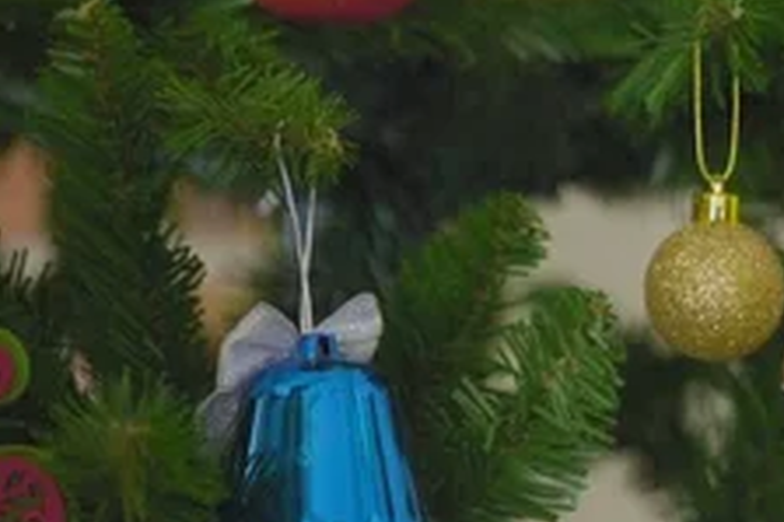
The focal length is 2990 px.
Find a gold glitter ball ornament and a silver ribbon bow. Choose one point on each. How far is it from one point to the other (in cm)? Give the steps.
Gold glitter ball ornament: at (715, 285), depth ≈ 91.2 cm
Silver ribbon bow: at (274, 348), depth ≈ 85.4 cm
Difference across the image ≈ 12.7 cm
Depth difference = 91.2 - 85.4 = 5.8 cm
Distance = sqrt(difference across the image^2 + depth difference^2) = sqrt(12.7^2 + 5.8^2) = 14.0 cm
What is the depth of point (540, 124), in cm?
99.4
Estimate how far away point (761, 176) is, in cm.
99.9
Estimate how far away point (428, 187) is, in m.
1.00
